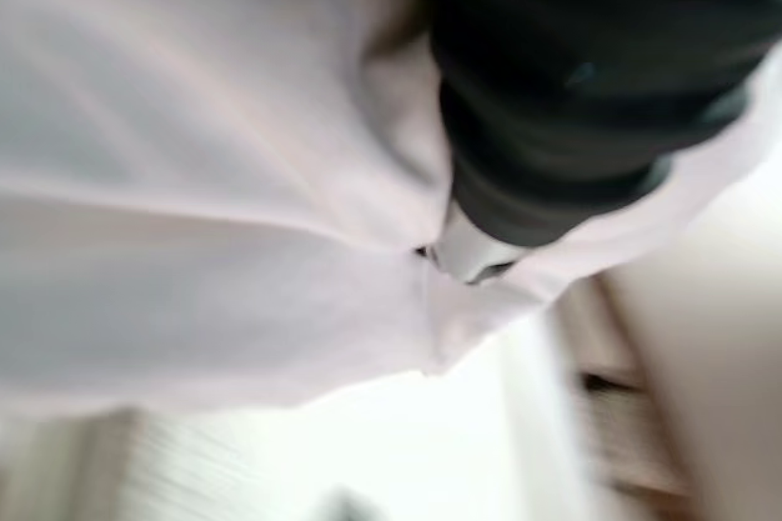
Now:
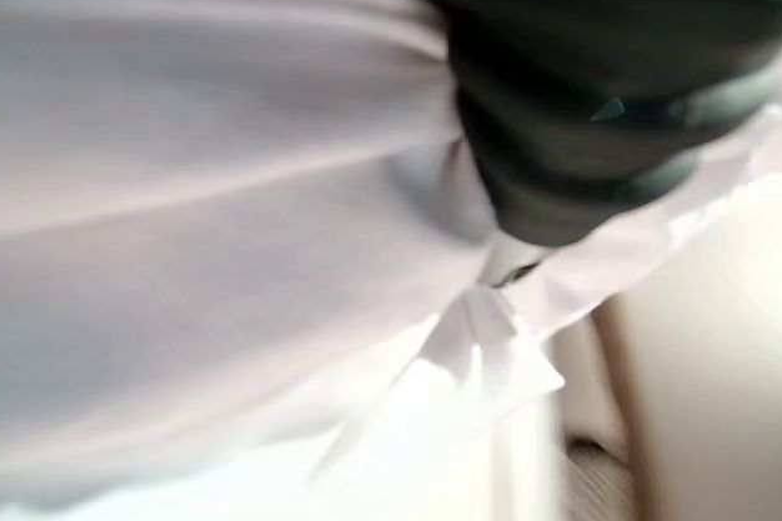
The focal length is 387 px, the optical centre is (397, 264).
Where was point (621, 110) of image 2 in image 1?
moved
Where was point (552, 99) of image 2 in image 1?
moved
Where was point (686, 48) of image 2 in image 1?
on the gripper
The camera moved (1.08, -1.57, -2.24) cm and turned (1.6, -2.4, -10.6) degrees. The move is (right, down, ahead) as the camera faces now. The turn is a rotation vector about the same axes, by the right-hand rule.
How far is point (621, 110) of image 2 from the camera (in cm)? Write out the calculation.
Match in image 1: it moved, so can't triangulate
Depth ≈ 6.4 cm
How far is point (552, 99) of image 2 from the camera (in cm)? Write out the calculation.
Match in image 1: it moved, so can't triangulate
Depth ≈ 6.4 cm
